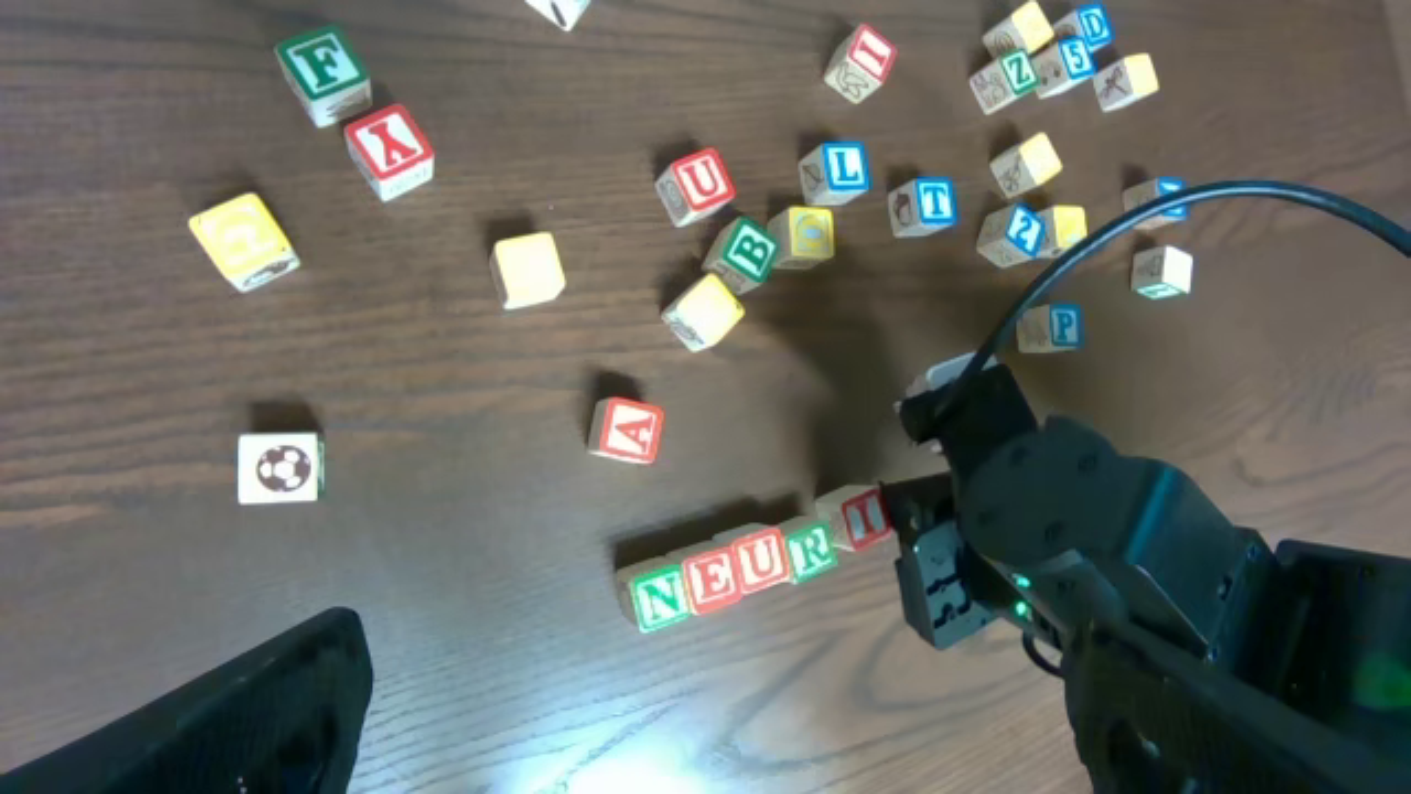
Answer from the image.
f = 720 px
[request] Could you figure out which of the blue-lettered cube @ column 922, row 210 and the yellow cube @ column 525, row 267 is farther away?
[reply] The blue-lettered cube
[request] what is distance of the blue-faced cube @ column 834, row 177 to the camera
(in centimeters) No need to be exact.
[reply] 44 cm
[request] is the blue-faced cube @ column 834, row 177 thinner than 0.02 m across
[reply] No
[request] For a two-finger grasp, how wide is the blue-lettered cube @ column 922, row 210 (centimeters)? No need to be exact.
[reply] 4 cm
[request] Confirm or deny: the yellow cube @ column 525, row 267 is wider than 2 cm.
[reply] Yes
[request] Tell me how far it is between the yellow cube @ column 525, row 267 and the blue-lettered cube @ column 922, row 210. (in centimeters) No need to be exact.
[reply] 26 cm
